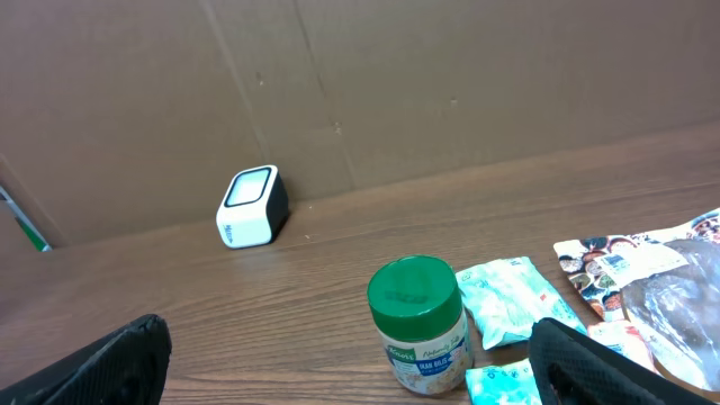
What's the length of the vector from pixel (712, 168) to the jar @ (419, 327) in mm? The distance is about 425 mm.
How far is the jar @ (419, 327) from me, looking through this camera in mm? It's 240 mm away.
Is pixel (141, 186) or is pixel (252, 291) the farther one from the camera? Pixel (141, 186) sits farther back.
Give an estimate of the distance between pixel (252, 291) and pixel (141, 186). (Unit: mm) Around 464 mm, point to point.
